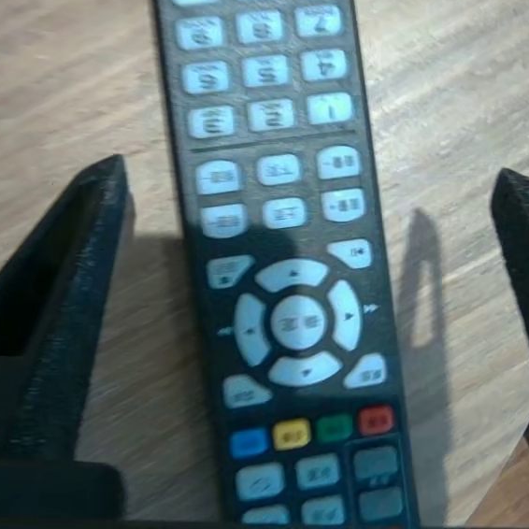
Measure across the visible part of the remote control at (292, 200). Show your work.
Physical size ≈ 4.7 cm
Opposite edges: (182, 215), (378, 189)
Size in pixels = √((378 − 182)² + (215 − 189)²) = 198 px
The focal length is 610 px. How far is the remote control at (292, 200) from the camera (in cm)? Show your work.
Distance = focal length × physical size ÷ size in pixels = 610 × 4.7 ÷ 198 = 14.5 cm
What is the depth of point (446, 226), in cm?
17.1
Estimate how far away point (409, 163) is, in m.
0.172
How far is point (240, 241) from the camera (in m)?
0.145
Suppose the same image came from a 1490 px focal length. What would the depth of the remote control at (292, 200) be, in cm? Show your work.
Distance = focal length × physical size ÷ size in pixels = 1490 × 4.7 ÷ 198 = 35.4 cm
